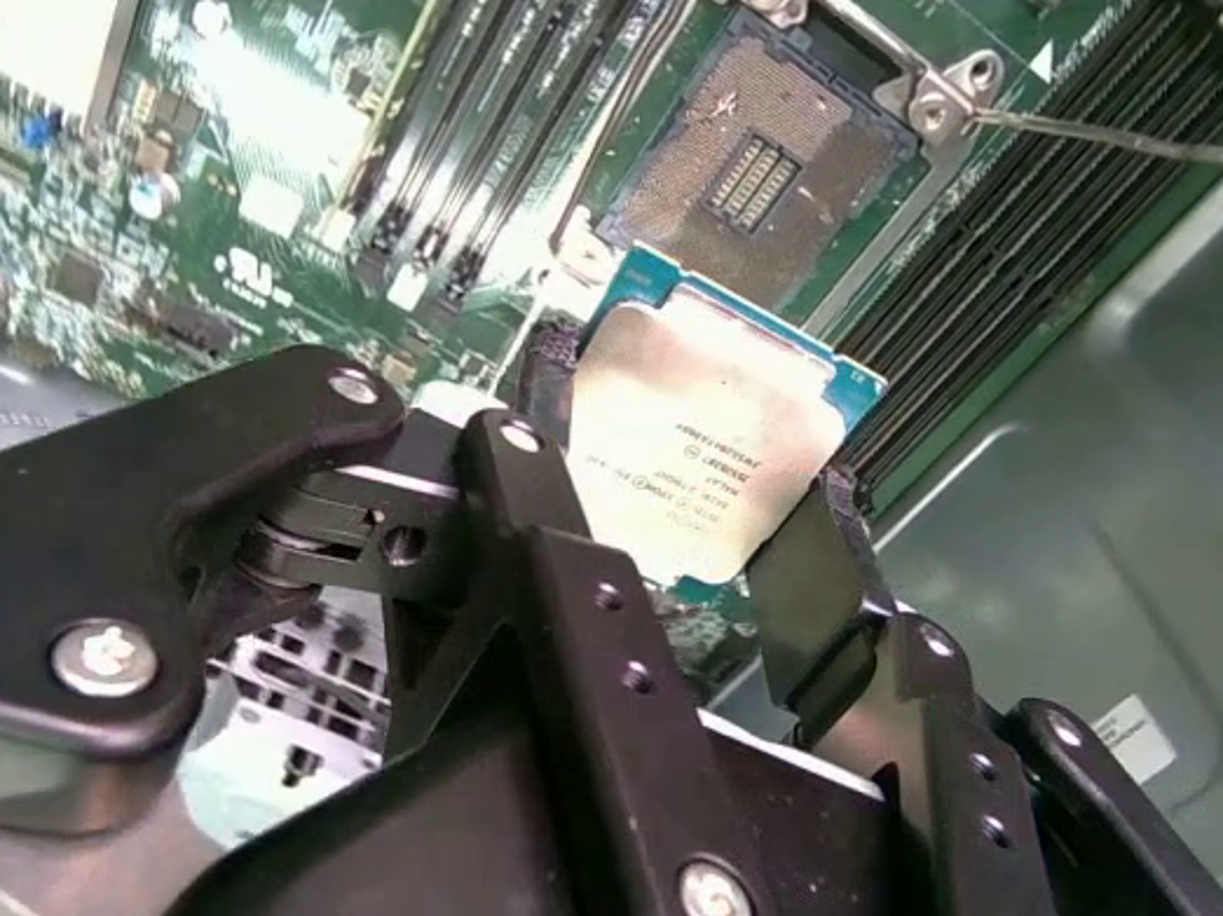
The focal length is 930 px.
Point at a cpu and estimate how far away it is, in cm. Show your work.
Position in the image: (713, 446)
Endpoints: (578, 370), (797, 496)
Apparent span = √((797 - 578)² + (496 - 370)²) = 253 px
Real span ≈ 4.2 cm
Depth = focal length · real span / apparent span = 930 · 4.2 / 253 = 15.4 cm
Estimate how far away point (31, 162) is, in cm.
22.1
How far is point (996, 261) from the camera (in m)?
0.226
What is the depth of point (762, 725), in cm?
28.2
